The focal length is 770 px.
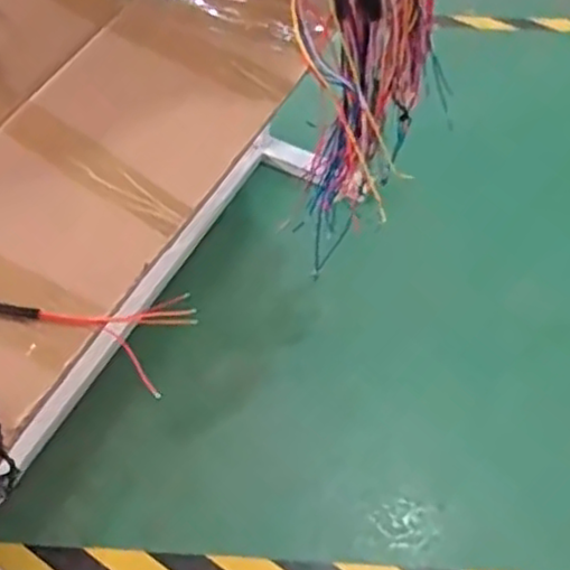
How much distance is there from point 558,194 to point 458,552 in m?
0.560

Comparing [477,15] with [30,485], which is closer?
[30,485]

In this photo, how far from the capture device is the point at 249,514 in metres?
1.121

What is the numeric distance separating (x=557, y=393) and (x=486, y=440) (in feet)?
0.412

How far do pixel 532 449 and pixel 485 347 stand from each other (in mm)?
161

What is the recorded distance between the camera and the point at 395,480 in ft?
3.848

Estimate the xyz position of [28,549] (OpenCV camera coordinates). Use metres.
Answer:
(-0.347, 0.359, 1.009)

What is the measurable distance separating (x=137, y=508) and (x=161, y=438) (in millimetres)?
107

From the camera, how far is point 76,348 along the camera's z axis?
531mm

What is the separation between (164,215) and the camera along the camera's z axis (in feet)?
1.980

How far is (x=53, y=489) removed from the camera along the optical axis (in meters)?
1.052

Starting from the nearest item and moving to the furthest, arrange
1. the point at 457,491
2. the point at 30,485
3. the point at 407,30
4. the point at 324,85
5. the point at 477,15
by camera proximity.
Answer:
1. the point at 324,85
2. the point at 407,30
3. the point at 30,485
4. the point at 457,491
5. the point at 477,15

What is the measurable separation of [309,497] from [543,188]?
59.6 centimetres

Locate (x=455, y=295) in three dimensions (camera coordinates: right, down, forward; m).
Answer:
(0.261, 0.015, 1.232)

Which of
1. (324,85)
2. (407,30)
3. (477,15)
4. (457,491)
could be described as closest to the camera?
(324,85)

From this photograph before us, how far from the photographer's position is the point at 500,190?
123.5 cm

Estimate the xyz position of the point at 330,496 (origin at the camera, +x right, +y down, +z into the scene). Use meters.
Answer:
(0.066, 0.313, 1.153)

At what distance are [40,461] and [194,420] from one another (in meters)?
0.234

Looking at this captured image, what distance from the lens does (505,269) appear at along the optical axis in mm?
1224

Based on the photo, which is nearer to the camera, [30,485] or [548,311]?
[30,485]

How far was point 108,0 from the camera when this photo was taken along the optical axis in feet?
2.436

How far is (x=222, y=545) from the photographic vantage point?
109.3cm

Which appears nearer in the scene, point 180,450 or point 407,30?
point 407,30
